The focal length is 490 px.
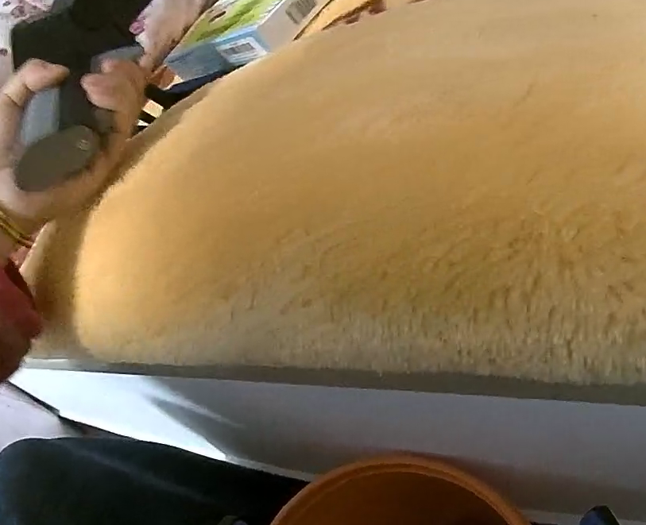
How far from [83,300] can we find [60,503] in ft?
0.832

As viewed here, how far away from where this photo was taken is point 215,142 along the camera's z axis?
0.616ft

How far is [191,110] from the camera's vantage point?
0.813 feet

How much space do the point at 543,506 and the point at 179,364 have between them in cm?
32.6

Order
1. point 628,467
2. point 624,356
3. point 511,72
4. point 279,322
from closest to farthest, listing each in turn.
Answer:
point 624,356
point 511,72
point 279,322
point 628,467

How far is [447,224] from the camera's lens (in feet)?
0.345

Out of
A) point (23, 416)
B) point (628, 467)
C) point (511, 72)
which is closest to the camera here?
point (511, 72)

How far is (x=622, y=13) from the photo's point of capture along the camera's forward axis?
106mm

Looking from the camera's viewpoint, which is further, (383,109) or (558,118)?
(383,109)

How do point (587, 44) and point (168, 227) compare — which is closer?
point (587, 44)

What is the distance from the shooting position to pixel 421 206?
110mm

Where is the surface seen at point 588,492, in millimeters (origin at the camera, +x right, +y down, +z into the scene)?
(186, 157, 279)

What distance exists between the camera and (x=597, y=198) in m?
0.084

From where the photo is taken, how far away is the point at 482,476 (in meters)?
0.316

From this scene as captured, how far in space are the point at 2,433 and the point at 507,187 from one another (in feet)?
4.296

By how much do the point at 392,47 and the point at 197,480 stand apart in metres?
0.494

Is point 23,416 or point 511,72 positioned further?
point 23,416

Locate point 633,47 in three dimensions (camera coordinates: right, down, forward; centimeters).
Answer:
(6.9, -5.8, 9.4)

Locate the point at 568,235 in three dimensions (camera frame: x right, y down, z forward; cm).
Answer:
(4.7, -0.7, 8.8)

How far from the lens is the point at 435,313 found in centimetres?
11.2

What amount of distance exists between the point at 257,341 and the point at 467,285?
0.079m

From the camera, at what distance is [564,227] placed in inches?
3.46
